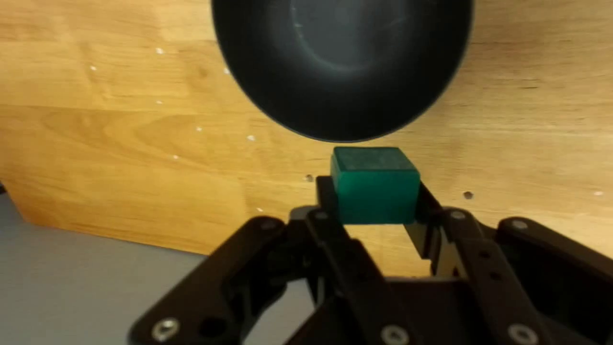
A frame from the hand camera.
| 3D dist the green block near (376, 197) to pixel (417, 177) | 18 mm |
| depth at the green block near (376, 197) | 142 mm |
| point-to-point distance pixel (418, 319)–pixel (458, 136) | 263 mm |
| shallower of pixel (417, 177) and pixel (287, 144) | pixel (417, 177) |
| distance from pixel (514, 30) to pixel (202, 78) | 275 mm |
